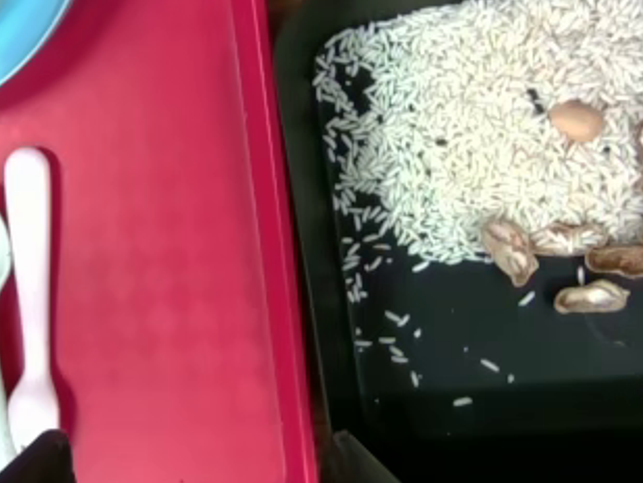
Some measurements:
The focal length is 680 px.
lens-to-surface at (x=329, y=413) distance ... 0.264 m
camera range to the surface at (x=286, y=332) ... 0.277 m
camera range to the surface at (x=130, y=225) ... 0.287 m
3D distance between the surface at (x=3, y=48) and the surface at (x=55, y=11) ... 0.032 m
